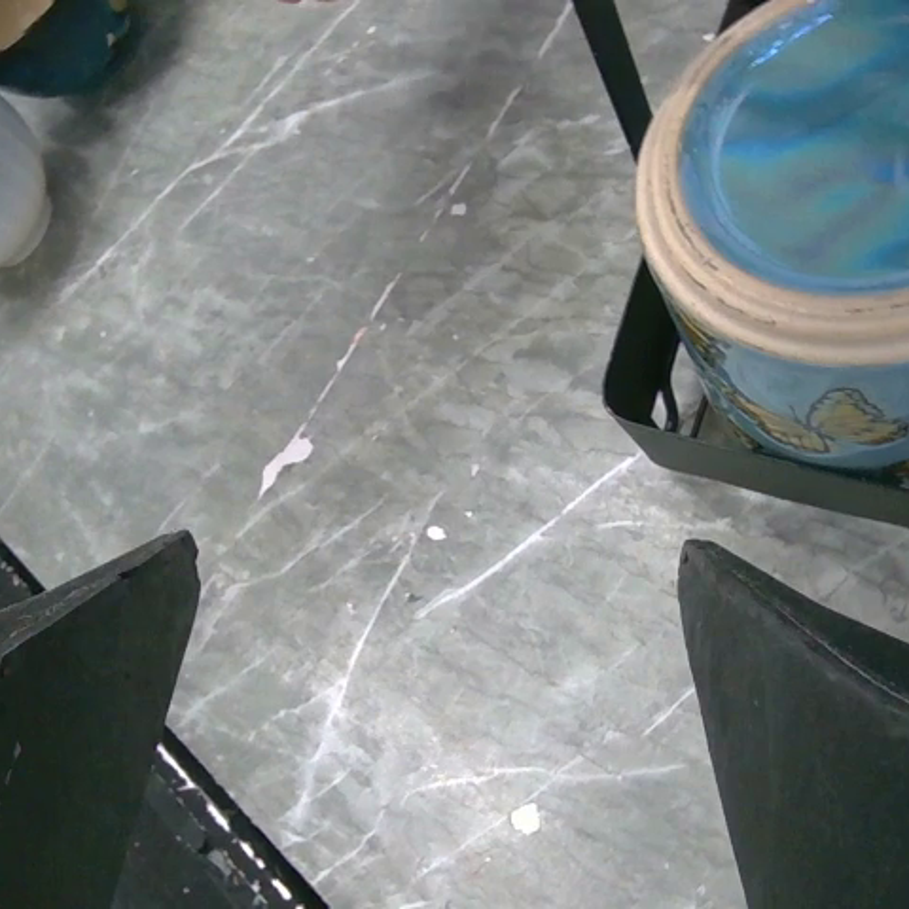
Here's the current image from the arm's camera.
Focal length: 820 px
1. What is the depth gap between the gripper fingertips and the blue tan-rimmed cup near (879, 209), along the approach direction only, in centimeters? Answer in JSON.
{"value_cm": 4.2}
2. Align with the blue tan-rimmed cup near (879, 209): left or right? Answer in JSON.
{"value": "right"}
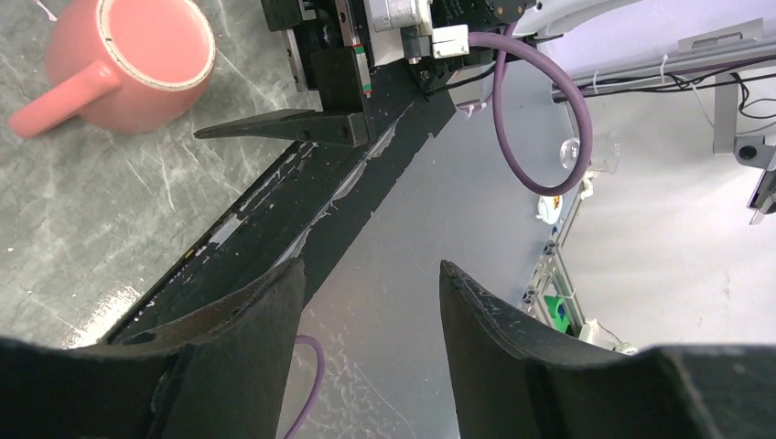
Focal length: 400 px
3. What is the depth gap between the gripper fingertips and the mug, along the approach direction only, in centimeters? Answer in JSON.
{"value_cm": 11.1}
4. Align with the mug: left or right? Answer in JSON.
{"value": "left"}
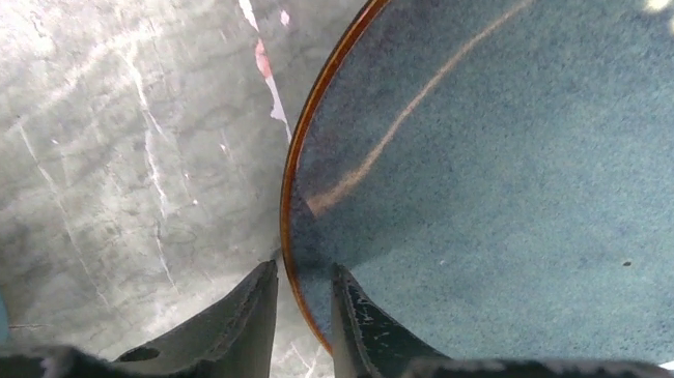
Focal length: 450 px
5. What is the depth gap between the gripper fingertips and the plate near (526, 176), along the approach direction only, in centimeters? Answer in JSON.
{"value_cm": 2.1}
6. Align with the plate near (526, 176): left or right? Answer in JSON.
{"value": "right"}
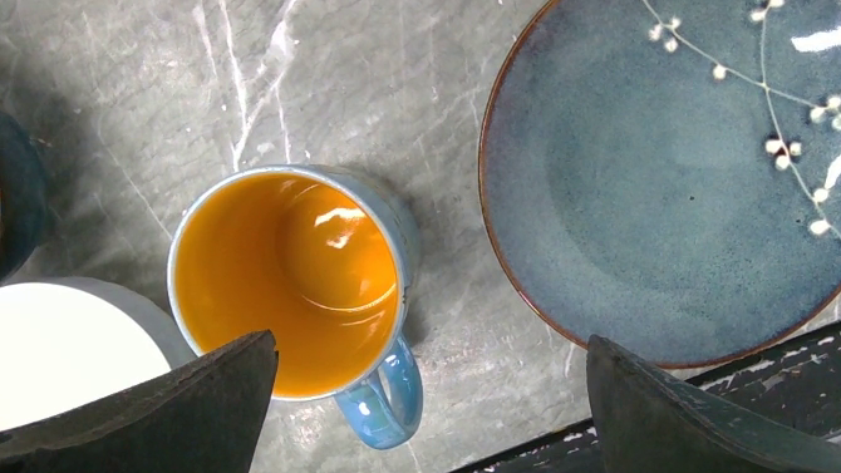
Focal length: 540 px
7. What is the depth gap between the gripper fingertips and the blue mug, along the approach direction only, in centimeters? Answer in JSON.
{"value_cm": 10.7}
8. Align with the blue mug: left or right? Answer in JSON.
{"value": "left"}
